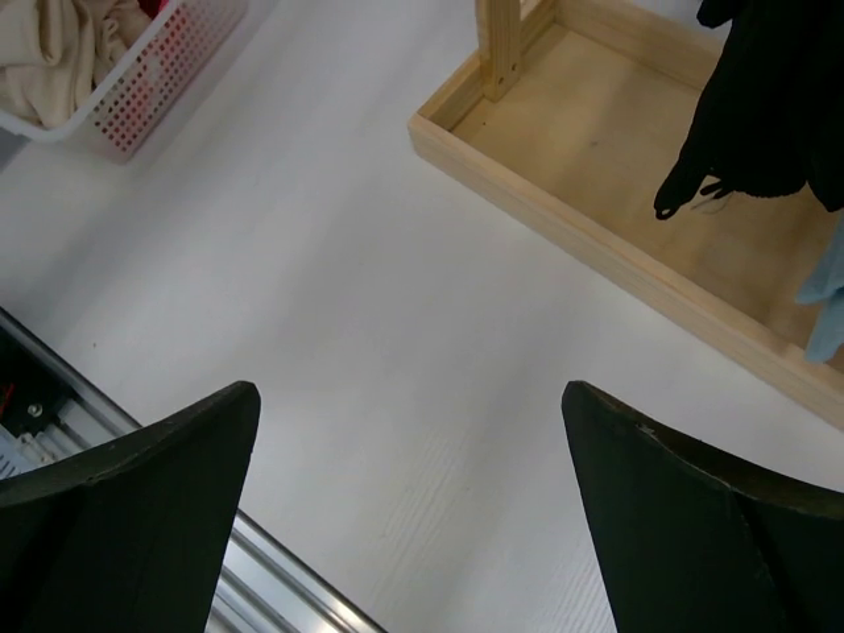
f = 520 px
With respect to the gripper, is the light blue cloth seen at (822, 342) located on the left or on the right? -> Right
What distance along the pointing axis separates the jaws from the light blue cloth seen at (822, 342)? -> 12.6 cm
